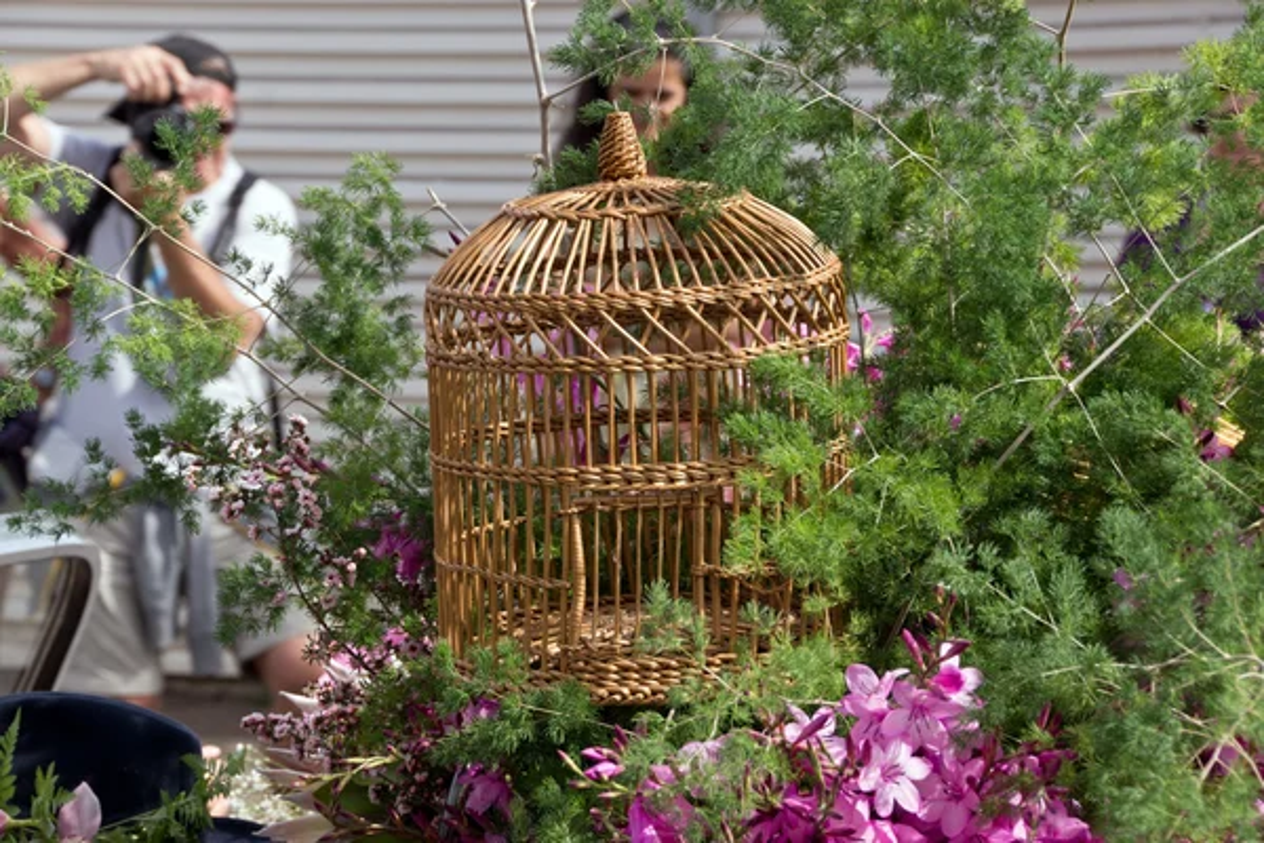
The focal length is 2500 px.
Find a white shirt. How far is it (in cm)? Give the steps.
Pixel: (110, 258)
Edges: (72, 477), (228, 161)
Span in pixels = √((228 − 72)² + (477 − 161)²) = 352 px
Real span ≈ 56.4 cm
Distance from the camera = focal length × real span ÷ span in pixels = 2500 × 56.4 ÷ 352 = 400.6 cm
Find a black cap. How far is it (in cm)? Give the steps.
Pixel: (194, 64)
Edges: (106, 114), (220, 49)
Span in pixels = √((220 − 106)² + (114 − 49)²) = 131 px
Real span ≈ 22.1 cm
Distance from the camera = focal length × real span ÷ span in pixels = 2500 × 22.1 ÷ 131 = 421.8 cm
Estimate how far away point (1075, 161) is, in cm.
229.3
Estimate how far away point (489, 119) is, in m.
5.17
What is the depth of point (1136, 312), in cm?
232.4
